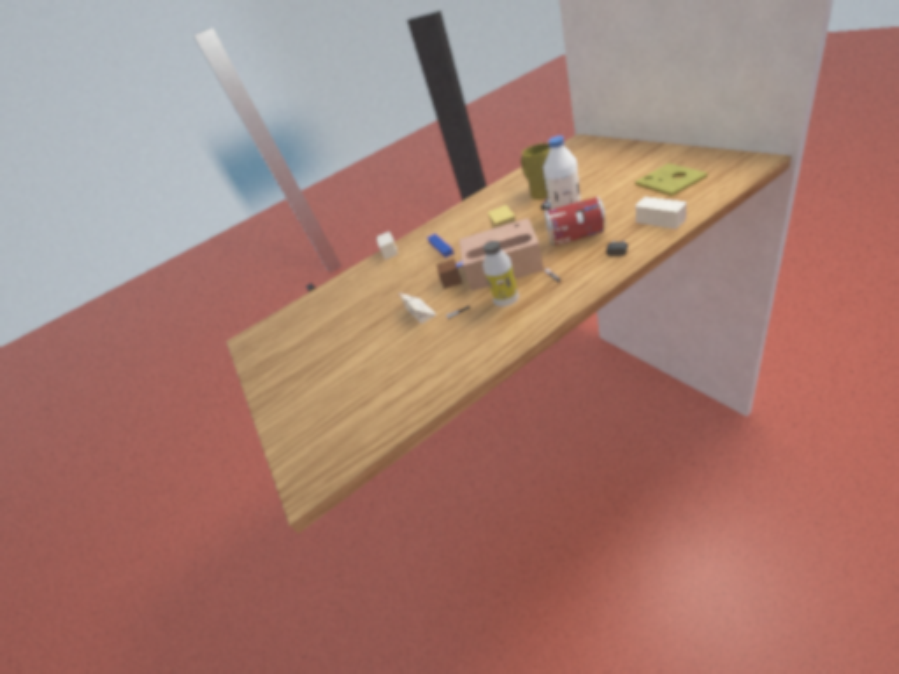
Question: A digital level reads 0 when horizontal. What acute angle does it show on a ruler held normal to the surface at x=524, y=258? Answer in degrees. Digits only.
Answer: 1

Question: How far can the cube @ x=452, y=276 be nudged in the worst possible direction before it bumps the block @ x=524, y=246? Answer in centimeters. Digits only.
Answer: 1.7

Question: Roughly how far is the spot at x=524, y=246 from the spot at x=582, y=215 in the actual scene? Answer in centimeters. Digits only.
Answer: 14.0

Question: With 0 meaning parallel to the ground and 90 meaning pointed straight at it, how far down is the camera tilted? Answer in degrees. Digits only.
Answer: 38

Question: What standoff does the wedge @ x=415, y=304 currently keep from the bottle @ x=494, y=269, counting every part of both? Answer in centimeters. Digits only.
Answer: 11.7

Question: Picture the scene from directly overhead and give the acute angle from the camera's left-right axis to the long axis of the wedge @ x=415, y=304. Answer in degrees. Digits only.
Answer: 61

